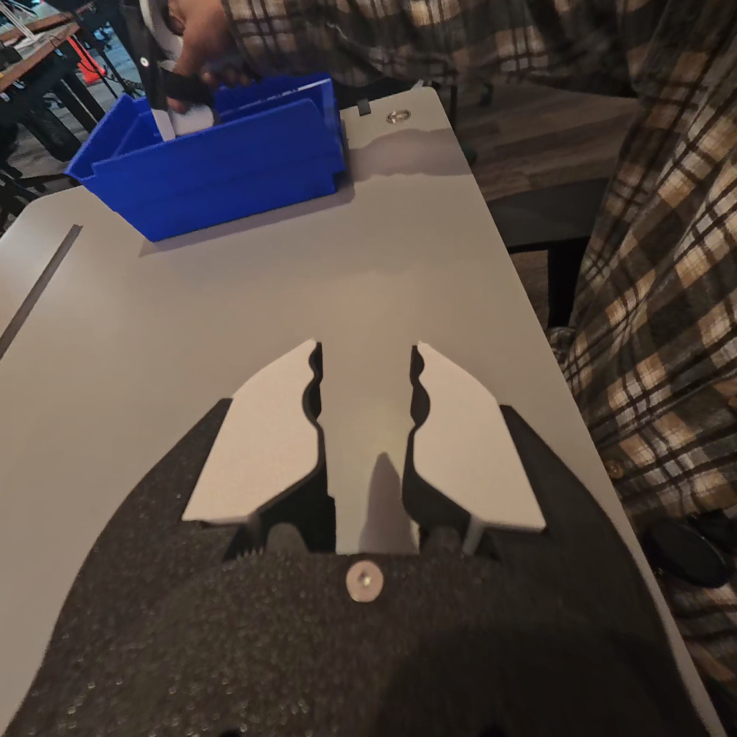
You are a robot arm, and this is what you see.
Operator: How far is point (206, 210) from where the picture was taken? Report lengths in cm.
Robot: 39.0 centimeters
Operator: please estimate depth for point (507, 154)
Report lengths in cm.
Robot: 155.4 centimeters
Operator: What's the distance from my viewpoint to point (519, 222)? Report lengths in cm.
Robot: 35.8 centimeters
Operator: Which would the camera see as farther away: point (499, 483) or point (357, 334)?
Robot: point (357, 334)
